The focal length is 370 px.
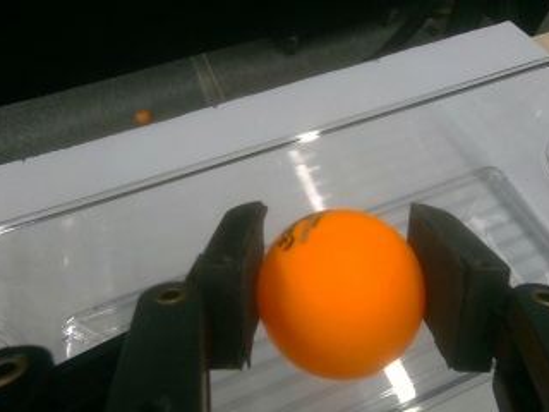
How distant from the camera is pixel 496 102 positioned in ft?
0.78

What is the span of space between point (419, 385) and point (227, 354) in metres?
0.12

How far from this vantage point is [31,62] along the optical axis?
114.1 centimetres

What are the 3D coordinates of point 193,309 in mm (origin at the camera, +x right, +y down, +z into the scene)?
(-14, 18, 65)

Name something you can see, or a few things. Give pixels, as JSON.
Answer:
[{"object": "clear tray", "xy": [196, 184]}, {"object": "orange ball", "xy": [338, 292]}]

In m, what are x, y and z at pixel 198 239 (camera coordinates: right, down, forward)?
(-0.040, 0.018, 0.201)

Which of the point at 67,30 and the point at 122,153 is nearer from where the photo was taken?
the point at 122,153

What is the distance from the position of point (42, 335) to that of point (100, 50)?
121.1 centimetres

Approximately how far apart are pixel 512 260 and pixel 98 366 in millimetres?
189

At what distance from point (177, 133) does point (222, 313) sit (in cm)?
19.8

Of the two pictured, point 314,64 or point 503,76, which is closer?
point 503,76

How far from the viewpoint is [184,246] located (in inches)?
7.83

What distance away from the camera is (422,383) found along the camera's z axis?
15.5 cm

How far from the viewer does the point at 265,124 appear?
0.25 metres

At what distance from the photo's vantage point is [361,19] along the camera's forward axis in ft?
4.46

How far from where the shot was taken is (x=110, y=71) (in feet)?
4.06

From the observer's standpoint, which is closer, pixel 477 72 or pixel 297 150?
pixel 297 150

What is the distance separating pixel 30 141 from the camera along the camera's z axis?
1.19 metres
